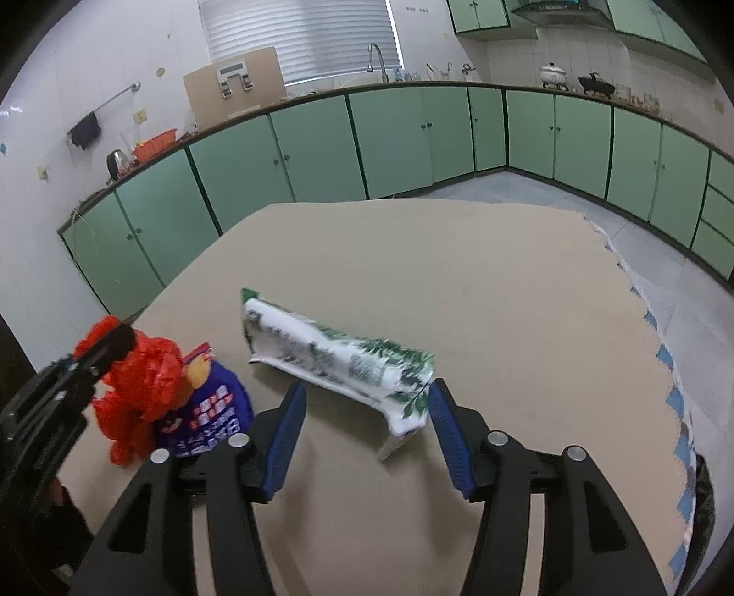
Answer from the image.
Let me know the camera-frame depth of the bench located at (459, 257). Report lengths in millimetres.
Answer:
252
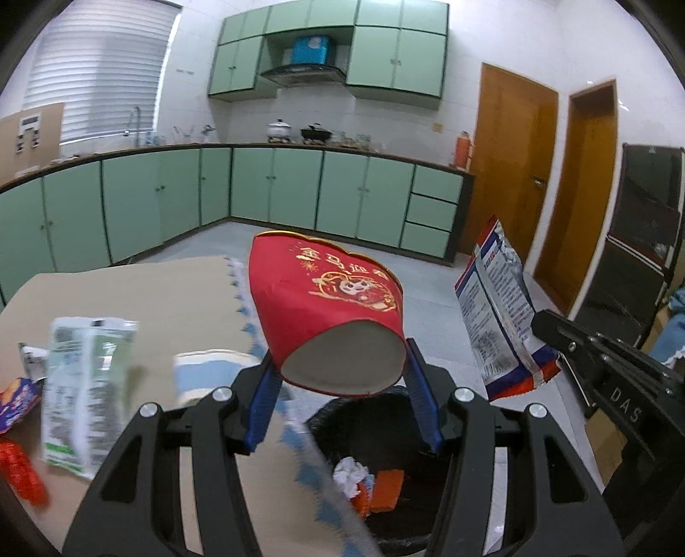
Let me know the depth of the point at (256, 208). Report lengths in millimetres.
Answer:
2316
